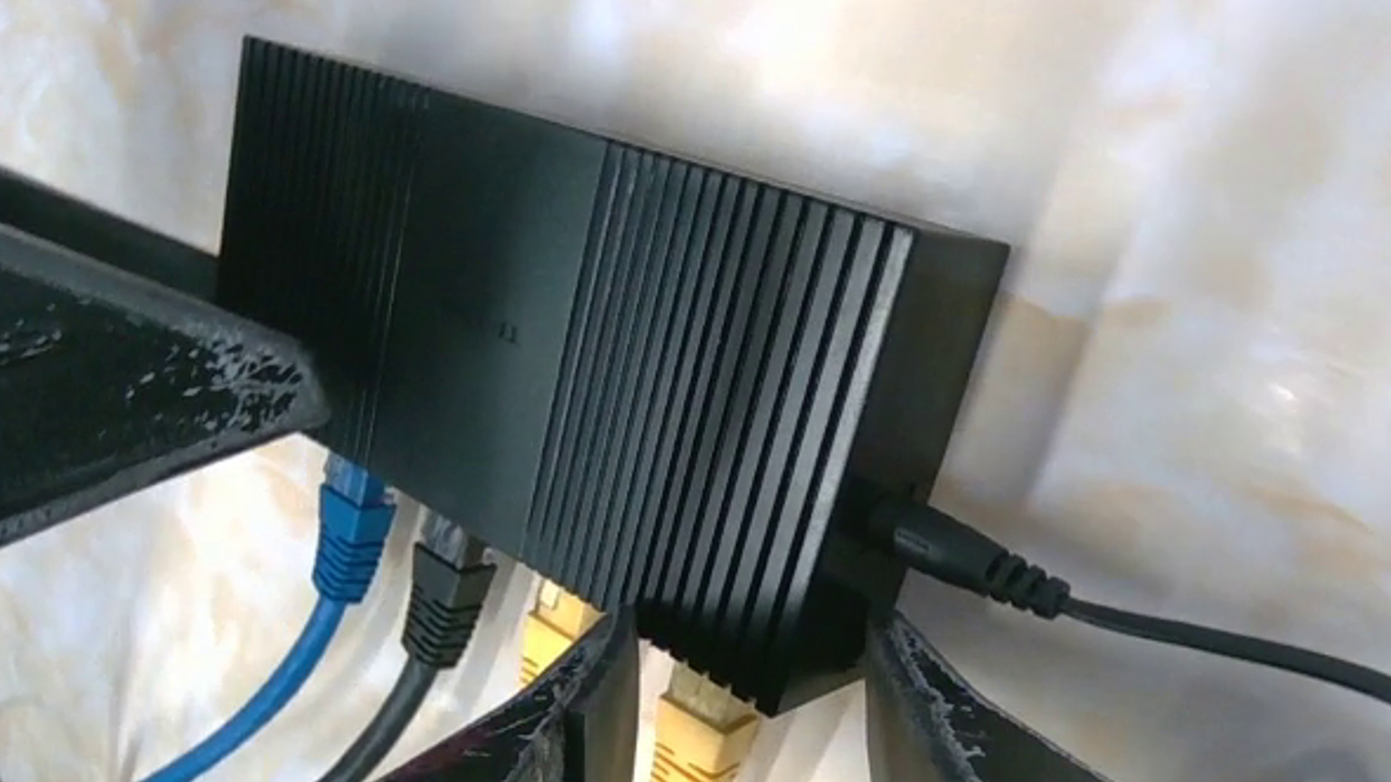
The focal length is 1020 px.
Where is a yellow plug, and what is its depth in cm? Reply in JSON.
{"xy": [706, 721], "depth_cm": 15.3}
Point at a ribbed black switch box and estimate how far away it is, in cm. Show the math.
Position in the image: (642, 349)
Edge pixels: (513, 553), (627, 145)
Size in pixels = √((627 - 513)² + (553 - 145)²) = 424 px
True size ≈ 6.2 cm
Depth = focal length · true size / size in pixels = 1020 · 6.2 / 424 = 14.9 cm
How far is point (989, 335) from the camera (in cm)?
14.0
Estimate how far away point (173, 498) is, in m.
0.263
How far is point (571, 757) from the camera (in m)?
0.094
